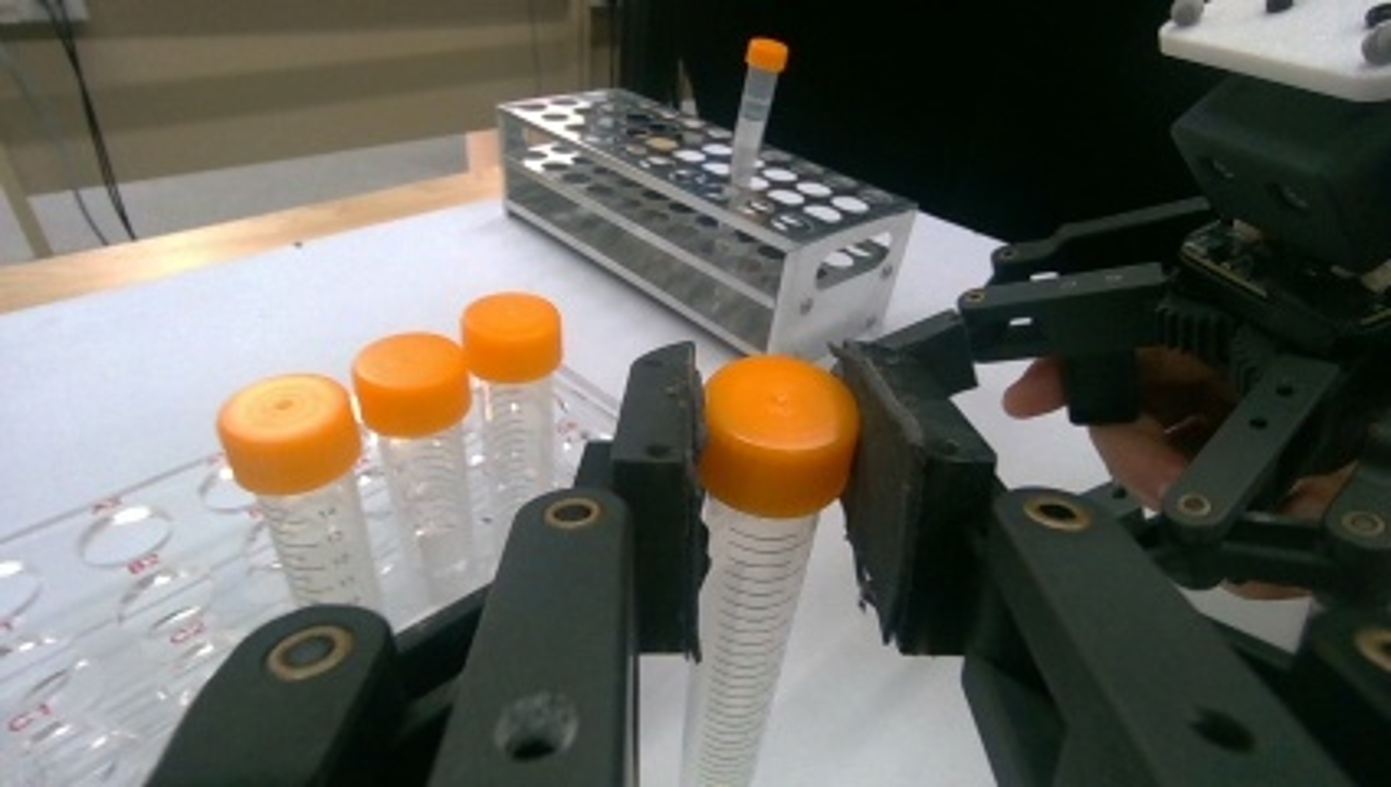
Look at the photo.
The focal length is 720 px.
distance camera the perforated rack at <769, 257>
13.2 inches
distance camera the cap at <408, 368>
5.2 inches
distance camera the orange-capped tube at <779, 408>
3.9 inches
